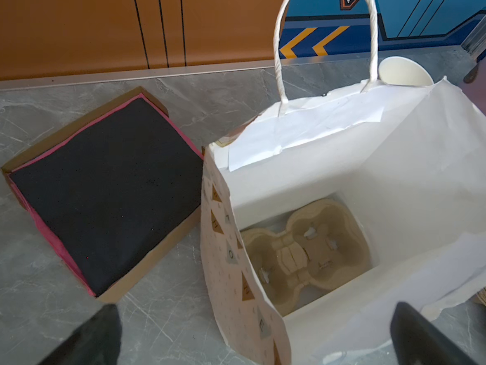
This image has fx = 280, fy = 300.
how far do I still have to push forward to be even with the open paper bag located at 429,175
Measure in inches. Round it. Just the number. 7
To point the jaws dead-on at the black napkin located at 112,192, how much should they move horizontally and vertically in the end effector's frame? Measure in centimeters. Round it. left 19 / down 11
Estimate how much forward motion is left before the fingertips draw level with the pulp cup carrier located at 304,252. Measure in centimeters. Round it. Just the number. 21
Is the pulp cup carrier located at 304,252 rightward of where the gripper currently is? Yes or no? Yes.
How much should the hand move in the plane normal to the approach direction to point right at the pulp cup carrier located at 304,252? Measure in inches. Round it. right 2 / down 7
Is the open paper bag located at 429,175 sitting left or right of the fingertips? right
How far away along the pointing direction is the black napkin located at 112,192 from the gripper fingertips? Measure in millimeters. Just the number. 244
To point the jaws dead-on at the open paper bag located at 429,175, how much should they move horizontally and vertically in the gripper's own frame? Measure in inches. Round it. right 7 / down 2
